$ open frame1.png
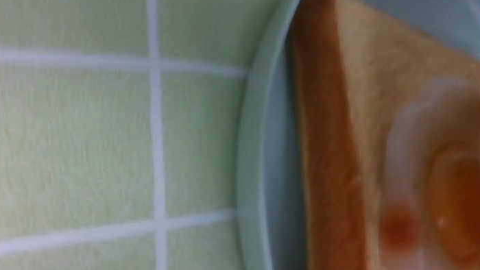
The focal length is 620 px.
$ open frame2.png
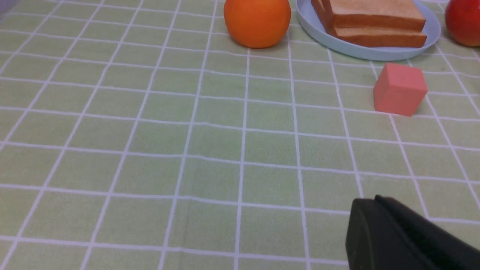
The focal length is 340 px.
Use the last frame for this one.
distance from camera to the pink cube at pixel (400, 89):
31.8 cm
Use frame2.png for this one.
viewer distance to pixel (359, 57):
39.8 cm
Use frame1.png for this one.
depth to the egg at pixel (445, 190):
17.7 cm
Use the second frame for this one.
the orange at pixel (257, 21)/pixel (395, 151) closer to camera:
Pixel (395, 151)
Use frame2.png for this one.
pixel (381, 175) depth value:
28.6 cm
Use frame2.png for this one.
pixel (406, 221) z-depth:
9.6 cm
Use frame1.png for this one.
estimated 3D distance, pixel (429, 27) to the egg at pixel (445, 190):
7.8 cm
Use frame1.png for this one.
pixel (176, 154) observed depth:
15.8 cm
